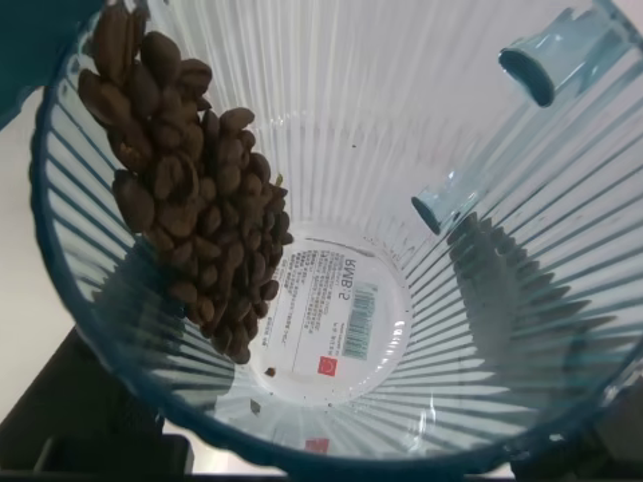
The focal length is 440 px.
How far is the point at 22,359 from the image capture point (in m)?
0.21

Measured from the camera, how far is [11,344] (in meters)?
0.21

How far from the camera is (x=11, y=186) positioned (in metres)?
0.19

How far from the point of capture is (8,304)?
0.20 metres

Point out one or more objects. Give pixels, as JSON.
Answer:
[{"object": "ribbed translucent blue-grey cup", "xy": [507, 268]}]

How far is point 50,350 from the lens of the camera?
22.9cm

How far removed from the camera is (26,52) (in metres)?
0.13

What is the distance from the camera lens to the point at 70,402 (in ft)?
0.22
